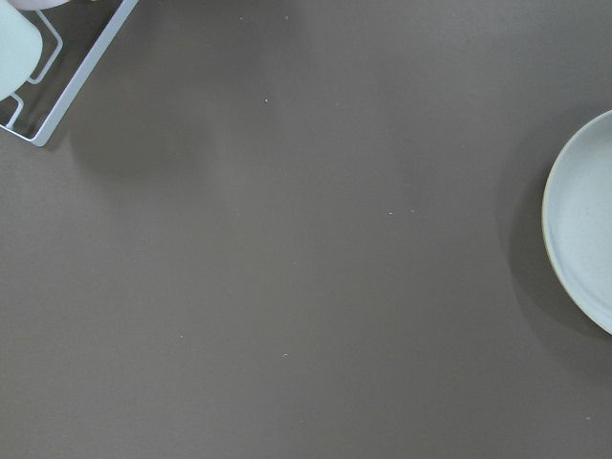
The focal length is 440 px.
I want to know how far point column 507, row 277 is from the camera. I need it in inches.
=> 14.2
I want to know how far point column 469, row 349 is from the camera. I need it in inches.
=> 13.9
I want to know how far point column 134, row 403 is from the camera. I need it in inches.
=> 13.4
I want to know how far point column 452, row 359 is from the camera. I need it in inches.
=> 13.8
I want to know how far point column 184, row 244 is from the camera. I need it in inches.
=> 14.1
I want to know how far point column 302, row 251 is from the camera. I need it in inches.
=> 14.1
